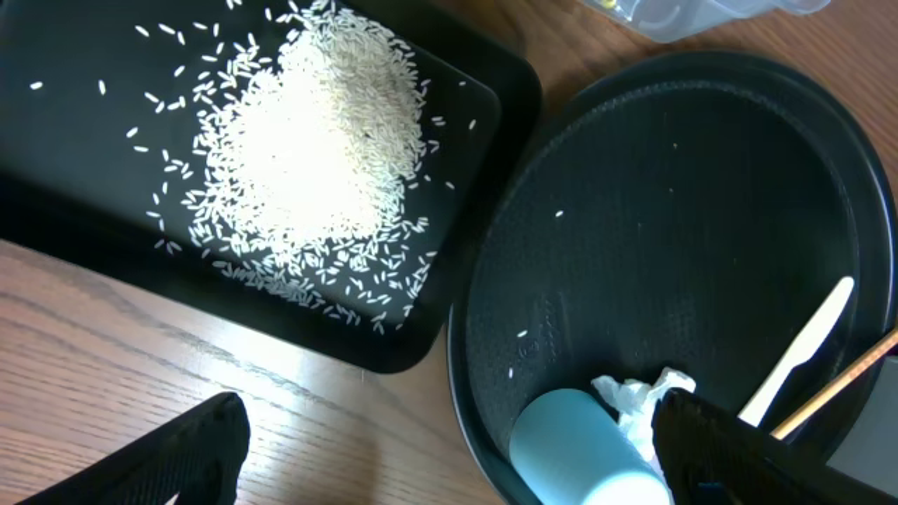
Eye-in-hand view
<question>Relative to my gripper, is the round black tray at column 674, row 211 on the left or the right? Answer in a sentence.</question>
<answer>Relative to the gripper, the round black tray at column 674, row 211 is on the right.</answer>
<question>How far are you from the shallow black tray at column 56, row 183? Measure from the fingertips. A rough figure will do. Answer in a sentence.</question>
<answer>The Euclidean distance from the gripper fingertips to the shallow black tray at column 56, row 183 is 26 cm.</answer>
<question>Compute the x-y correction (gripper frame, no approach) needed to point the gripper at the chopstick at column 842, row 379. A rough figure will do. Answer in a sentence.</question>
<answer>In the end effector's frame, pointing the fingers straight at the chopstick at column 842, row 379 calls for a shift of 31 cm to the right and 18 cm down.</answer>
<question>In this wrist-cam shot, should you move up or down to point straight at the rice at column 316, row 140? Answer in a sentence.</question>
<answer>Aiming the end effector at the rice at column 316, row 140 requires, in the camera image, a move up.</answer>
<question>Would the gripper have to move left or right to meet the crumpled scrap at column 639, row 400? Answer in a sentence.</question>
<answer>To line up with the crumpled scrap at column 639, row 400, the gripper must shift right.</answer>
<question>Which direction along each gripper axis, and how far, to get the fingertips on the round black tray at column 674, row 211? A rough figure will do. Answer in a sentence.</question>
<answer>Measured from the fingertips in the end effector's frame, the round black tray at column 674, row 211 lies 16 cm to the right, 4 cm down and 23 cm forward.</answer>
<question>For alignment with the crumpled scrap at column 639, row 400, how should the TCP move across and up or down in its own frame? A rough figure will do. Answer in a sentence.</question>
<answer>In gripper coordinates, pointing the fingers straight at the crumpled scrap at column 639, row 400 calls for a shift of 13 cm to the right and 16 cm down.</answer>
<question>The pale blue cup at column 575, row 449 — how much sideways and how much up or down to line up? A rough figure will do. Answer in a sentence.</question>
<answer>To aim the arm at the pale blue cup at column 575, row 449, jog it 7 cm to the right and 14 cm down.</answer>
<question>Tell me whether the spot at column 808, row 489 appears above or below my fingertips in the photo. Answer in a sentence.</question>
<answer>The spot at column 808, row 489 appears below the fingertips in the photo.</answer>
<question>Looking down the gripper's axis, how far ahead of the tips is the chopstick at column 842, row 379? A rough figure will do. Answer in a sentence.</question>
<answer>To be level with the chopstick at column 842, row 379, the gripper must still advance 21 cm.</answer>
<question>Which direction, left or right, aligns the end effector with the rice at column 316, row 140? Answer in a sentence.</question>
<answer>With respect to the fingers, the rice at column 316, row 140 is located on the left.</answer>
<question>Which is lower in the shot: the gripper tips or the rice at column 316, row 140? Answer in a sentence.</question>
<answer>In the shot, the gripper tips appear lower than the rice at column 316, row 140.</answer>
